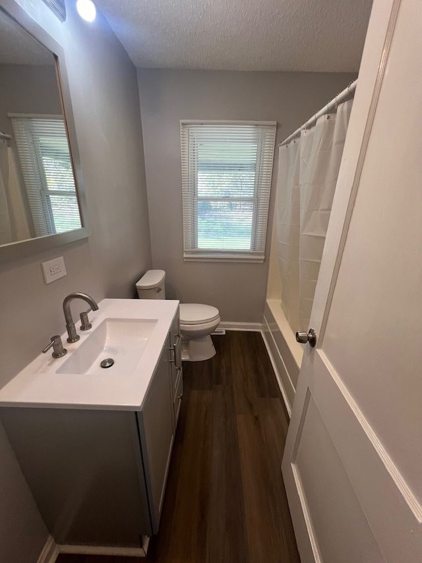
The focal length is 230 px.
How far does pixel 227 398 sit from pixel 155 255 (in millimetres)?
1508

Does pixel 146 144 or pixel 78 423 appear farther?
pixel 146 144

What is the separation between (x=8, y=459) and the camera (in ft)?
2.52

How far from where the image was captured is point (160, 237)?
7.53 feet

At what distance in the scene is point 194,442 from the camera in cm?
141

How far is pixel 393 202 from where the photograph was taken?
50cm

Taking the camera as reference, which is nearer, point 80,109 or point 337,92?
point 80,109

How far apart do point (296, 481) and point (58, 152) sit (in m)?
1.79

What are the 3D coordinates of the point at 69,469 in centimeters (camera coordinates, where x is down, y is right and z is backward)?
(66, -50, -79)

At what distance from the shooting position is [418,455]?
0.41 metres

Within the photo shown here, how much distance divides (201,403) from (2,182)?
5.44ft

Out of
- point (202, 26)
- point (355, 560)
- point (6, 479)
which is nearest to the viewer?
point (355, 560)

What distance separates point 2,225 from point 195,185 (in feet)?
5.47

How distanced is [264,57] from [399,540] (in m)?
2.45

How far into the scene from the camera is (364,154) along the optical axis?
610 mm

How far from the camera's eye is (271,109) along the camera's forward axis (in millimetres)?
1914

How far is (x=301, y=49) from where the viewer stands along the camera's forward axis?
1546mm

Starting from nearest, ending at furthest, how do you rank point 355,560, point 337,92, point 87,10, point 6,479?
point 355,560, point 6,479, point 87,10, point 337,92

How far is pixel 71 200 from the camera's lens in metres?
1.06

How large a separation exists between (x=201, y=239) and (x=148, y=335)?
1348 mm

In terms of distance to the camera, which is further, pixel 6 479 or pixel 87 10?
pixel 87 10

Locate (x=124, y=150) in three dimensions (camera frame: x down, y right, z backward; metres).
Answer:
(-0.95, -0.63, -1.64)

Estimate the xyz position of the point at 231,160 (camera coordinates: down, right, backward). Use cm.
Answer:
(-110, 19, -205)
